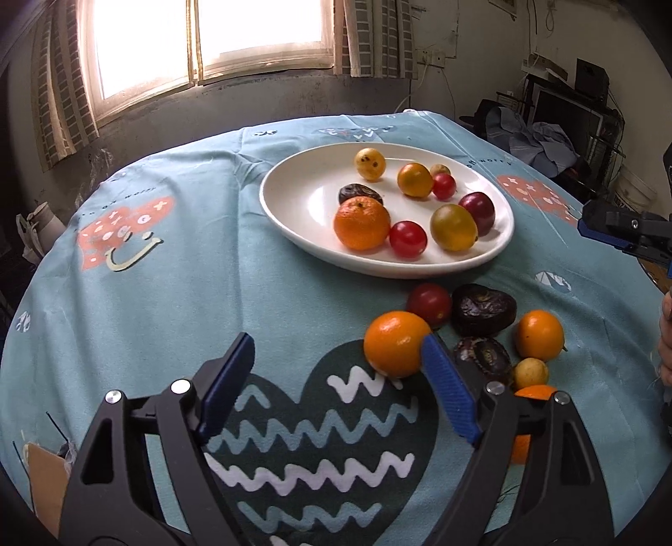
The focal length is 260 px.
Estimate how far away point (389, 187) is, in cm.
28.7
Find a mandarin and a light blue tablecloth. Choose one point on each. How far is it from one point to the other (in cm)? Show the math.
Mandarin: at (362, 224), depth ~ 18.7 cm
Light blue tablecloth: at (168, 303), depth ~ 16.8 cm
Offset in the image plane ~ 16.1 cm
Depth offset = 18.7 - 16.8 = 1.9 cm
Total distance = sqrt(offset in the image plane**2 + depth offset**2) = sqrt(16.1**2 + 1.9**2) = 16.2 cm
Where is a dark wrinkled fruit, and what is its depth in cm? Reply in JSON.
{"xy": [483, 309], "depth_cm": 14.0}
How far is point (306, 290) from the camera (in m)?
0.185
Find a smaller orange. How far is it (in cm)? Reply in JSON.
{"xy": [540, 340], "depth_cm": 12.2}
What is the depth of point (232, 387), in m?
0.084
